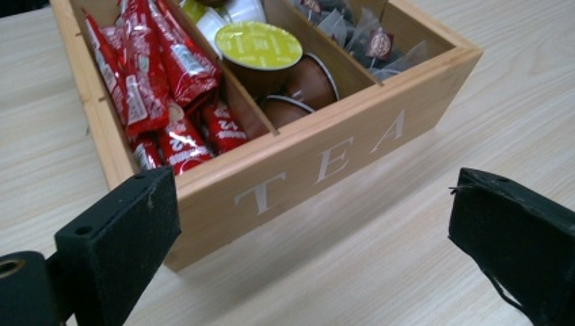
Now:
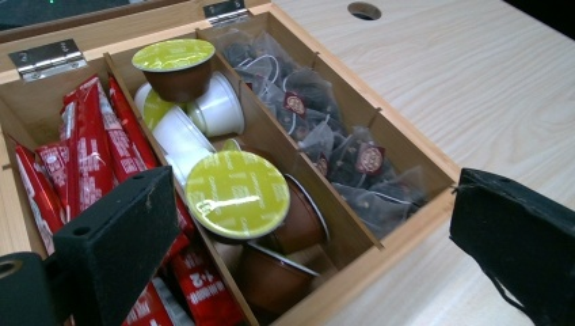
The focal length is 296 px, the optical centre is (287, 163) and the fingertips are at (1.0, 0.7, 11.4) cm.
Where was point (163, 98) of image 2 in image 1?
[200, 3]
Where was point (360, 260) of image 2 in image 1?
[361, 91]
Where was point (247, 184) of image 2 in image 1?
[266, 40]
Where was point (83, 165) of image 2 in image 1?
[135, 30]
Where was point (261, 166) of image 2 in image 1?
[278, 32]
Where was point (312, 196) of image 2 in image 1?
[325, 68]
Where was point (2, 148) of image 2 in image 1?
[73, 22]
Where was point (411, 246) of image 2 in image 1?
[408, 86]
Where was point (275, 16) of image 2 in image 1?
out of view
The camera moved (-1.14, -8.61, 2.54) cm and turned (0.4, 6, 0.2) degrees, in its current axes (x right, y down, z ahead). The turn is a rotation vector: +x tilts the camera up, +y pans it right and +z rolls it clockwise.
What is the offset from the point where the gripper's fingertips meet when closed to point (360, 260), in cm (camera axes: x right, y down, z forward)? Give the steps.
In image 1: (361, 91)
Lens distortion: small
With the camera's turn undone = (361, 91) rotated by (-0.4, -6, -0.2) degrees = (328, 94)
Parallax in y = 94 − 260 = -166 px
Pixels from centre = 94 − 163 = -69 px
Depth = (focal length × move down − pixels from centre × move ahead) / parallax = (296 × (-8.61) − (-69) × 2.54) / (-166) = (-2548.56 − (-175.26)) / (-166) = -2373.3 / (-166) = 14.3 cm
Right of the camera = (x − centre x) × depth / focal length = (360 − 287) × 14.3 / 296 = 3.5 cm
Down from the camera = (y − centre y) × depth / focal length = (260 − 163) × 14.3 / 296 = 4.7 cm
From the fingertips = (right, down, depth) − fingertips = (3.5, 4.7, 14.3) − (1.0, 0.7, 11.4) = (2.5, 4.0, 2.9) cm
Between the fingers? no
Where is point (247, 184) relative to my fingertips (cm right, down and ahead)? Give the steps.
In image 1: (266, 40)
Lens distortion: small
With the camera's turn undone = (266, 40) rotated by (-0.4, -6, -0.2) degrees = (234, 41)
Parallax in y = 41 − 184 = -143 px
Pixels from centre = 41 − 163 = -122 px
Depth = (focal length × move down − pixels from centre × move ahead) / parallax = (296 × (-8.61) − (-122) × 2.54) / (-143) = (-2548.56 − (-309.88)) / (-143) = -2238.68 / (-143) = 15.7 cm
Right of the camera = (x − centre x) × depth / focal length = (247 − 287) × 15.7 / 296 = -2.1 cm
Down from the camera = (y − centre y) × depth / focal length = (184 − 163) × 15.7 / 296 = 1.1 cm
From the fingertips = (right, down, depth) − fingertips = (-2.1, 1.1, 15.7) − (1.0, 0.7, 11.4) = (-3.1, 0.4, 4.3) cm
Between the fingers? no
